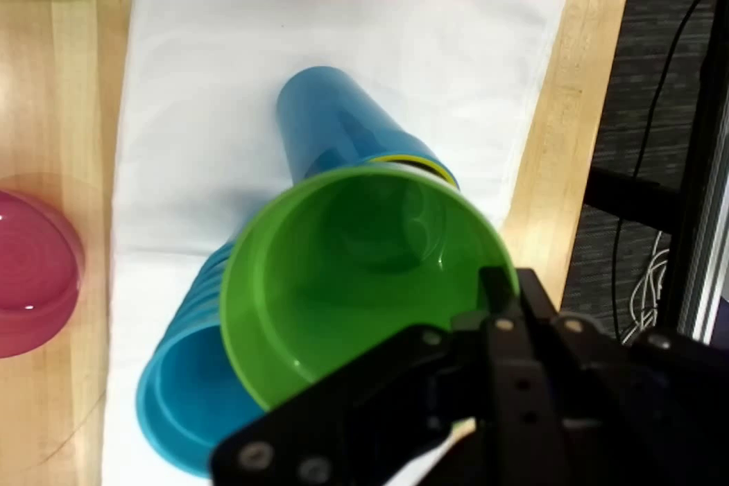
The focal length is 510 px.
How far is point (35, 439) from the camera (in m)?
0.413
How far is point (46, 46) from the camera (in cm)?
34.1
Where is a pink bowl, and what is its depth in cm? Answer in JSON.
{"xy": [24, 278], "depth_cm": 37.6}
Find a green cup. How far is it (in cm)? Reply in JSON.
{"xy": [309, 290], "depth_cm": 22.9}
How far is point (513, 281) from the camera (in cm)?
15.4
